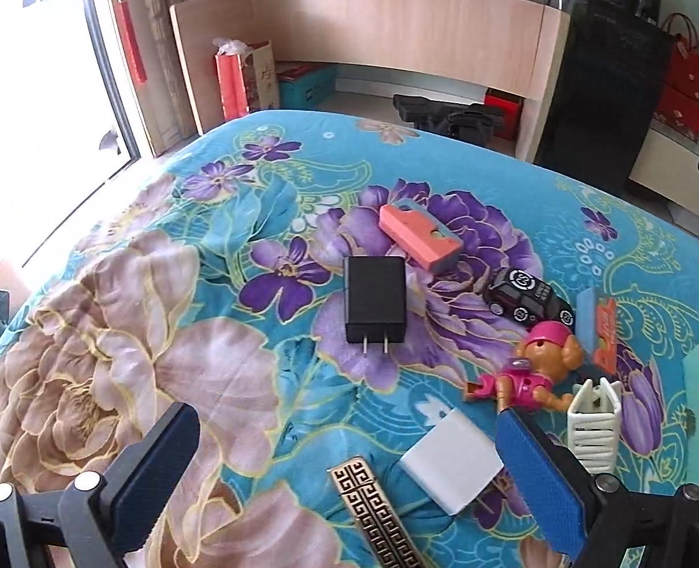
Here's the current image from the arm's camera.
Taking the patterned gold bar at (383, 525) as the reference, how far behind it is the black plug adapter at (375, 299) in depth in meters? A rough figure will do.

0.07 metres

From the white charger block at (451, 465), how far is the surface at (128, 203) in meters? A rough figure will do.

0.37 metres

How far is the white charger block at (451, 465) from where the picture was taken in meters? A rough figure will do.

0.15 metres

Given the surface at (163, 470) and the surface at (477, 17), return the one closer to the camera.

the surface at (163, 470)

